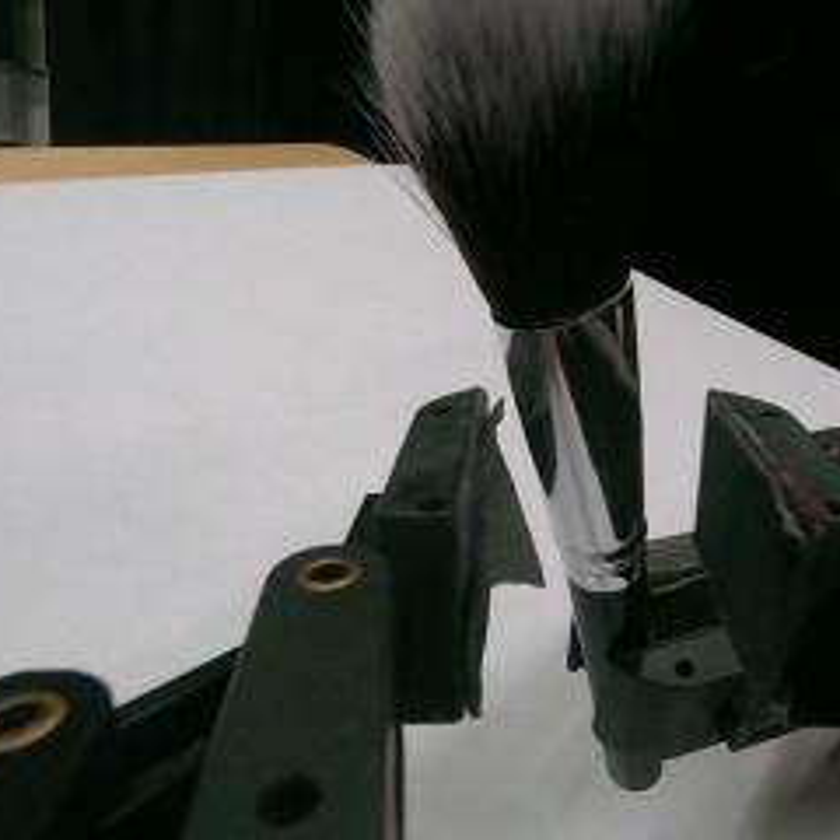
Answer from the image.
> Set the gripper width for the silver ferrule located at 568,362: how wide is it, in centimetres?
Roughly 1.3 cm.
